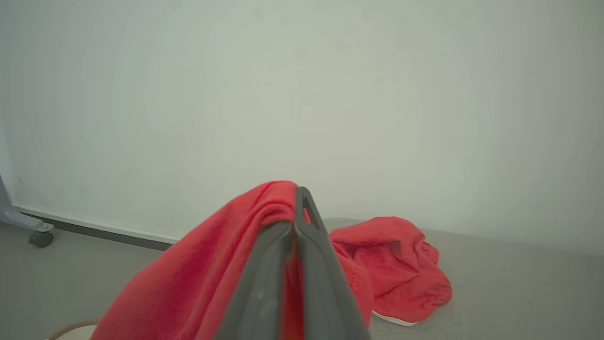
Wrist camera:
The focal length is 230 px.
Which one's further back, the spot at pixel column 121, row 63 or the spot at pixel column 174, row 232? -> spot at pixel column 174, row 232
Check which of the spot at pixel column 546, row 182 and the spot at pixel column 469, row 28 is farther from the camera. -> spot at pixel column 546, row 182
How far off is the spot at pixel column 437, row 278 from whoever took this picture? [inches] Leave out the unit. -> 12.7
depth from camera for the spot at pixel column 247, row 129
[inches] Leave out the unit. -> 25.4
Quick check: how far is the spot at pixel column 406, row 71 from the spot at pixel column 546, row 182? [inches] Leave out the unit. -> 21.2
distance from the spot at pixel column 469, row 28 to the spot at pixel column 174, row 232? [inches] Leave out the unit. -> 40.5
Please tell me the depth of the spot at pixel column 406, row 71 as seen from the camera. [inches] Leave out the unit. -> 22.0
